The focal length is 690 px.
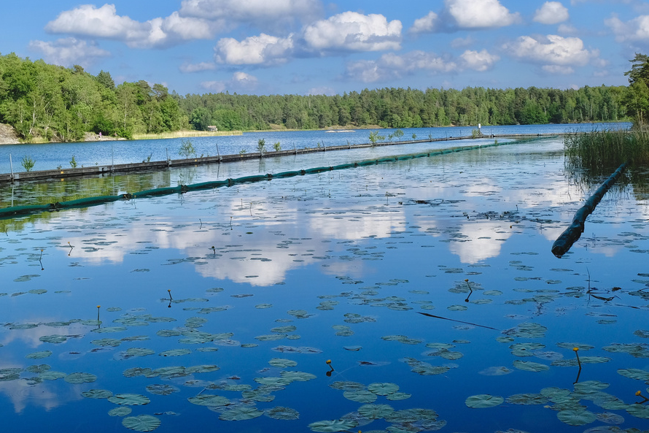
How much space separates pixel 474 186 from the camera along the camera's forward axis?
20.6m

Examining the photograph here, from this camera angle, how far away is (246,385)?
15.2ft

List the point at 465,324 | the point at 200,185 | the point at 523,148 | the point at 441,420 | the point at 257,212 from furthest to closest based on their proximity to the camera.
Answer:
the point at 523,148
the point at 200,185
the point at 257,212
the point at 465,324
the point at 441,420

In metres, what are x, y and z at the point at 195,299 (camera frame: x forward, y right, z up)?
(7.01, -1.34, -0.84)

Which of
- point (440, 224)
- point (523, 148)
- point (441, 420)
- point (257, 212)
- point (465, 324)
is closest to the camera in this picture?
point (441, 420)

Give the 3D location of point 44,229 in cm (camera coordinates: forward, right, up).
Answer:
(1219, -516, -26)

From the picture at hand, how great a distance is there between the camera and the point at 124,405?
427 cm

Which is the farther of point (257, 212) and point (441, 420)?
point (257, 212)

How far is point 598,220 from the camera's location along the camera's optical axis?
12552mm

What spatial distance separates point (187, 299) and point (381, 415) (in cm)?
330

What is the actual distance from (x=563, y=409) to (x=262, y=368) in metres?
1.96

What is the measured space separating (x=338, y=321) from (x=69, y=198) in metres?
13.7

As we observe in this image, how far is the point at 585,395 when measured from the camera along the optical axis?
4551mm

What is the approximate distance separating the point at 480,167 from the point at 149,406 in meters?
27.2

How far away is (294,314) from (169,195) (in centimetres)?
1300

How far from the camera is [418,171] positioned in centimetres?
2844

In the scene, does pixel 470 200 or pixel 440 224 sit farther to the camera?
pixel 470 200

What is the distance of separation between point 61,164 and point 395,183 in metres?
25.0

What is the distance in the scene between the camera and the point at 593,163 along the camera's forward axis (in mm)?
26003

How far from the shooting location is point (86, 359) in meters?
5.14

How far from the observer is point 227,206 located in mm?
15754

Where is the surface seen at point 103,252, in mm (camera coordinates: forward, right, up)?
(9674, -3192, -523)

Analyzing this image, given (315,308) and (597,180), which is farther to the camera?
(597,180)
